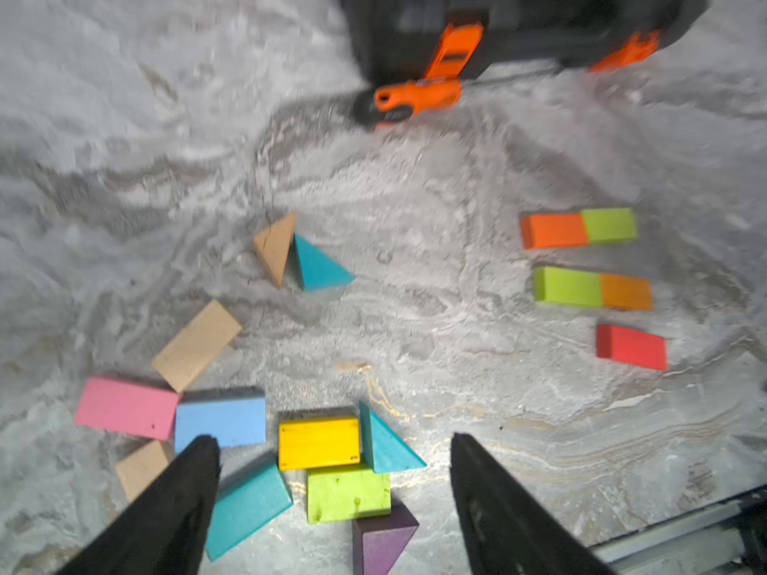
| depth at the teal triangle @ (x=385, y=446) | 23 cm |
| depth at the yellow block | 23 cm |
| depth at the purple triangle @ (x=380, y=543) | 22 cm |
| alignment offset from the gripper's centerline to the purple triangle @ (x=380, y=543) | 3 cm to the right, 16 cm down |
| the teal triangle @ (x=385, y=446) lateral displacement from the jaws | 3 cm to the right |
